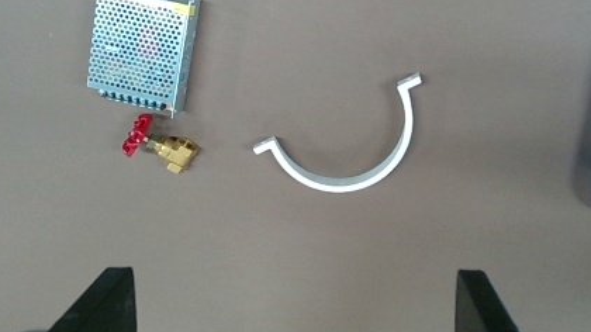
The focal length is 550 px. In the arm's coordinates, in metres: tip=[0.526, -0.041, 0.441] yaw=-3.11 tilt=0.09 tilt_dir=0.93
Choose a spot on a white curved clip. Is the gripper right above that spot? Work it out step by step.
White curved clip: pixel (327, 184)
Going straight down, the gripper lands at: (343, 84)
Error right in the picture ≈ -0.019 m
Error up in the picture ≈ -0.110 m
Picture right, in the arm's axes = (cos(yaw), sin(yaw)) = (cos(-3.11), sin(-3.11)) = (-1.000, -0.032)
Picture up, in the arm's axes = (-sin(yaw), cos(yaw)) = (0.032, -1.000)
Move = error right × picture right + error up × picture up = -0.019 × (-1.000, -0.032) + (-0.110) × (0.032, -1.000) = (0.015, 0.111) m
New position = tip + move = (0.526, -0.041) + (0.015, 0.111) = (0.541, 0.070) m
Distance to move = √(0.015² + 0.111²) = 0.112 m
Lined up (within 0.02 m)? 0.112 ≥ 0.02, so no
